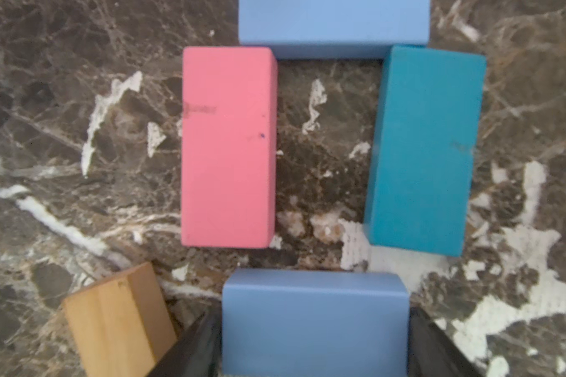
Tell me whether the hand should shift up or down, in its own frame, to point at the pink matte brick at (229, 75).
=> up
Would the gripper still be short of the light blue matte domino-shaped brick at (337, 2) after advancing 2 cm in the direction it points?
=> yes
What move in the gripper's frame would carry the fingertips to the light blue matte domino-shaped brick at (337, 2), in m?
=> right 0.007 m, up 0.091 m and forward 0.037 m
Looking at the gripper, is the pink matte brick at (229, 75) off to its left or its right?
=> left
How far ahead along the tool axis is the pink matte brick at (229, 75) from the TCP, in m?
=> 0.029 m
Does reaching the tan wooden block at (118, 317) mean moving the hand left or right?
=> left
